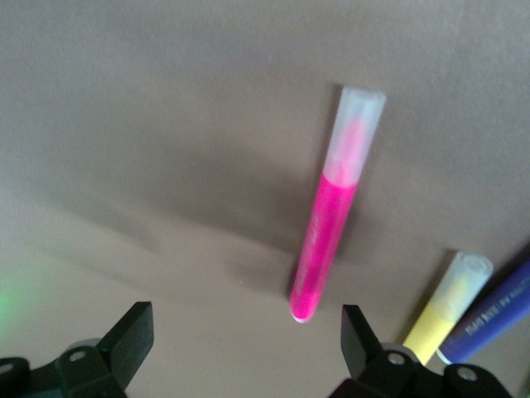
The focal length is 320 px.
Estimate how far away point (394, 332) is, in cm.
19.2
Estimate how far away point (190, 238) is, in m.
0.183
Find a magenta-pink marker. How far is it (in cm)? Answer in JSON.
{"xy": [359, 111], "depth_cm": 11.5}
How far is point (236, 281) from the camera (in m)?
0.196
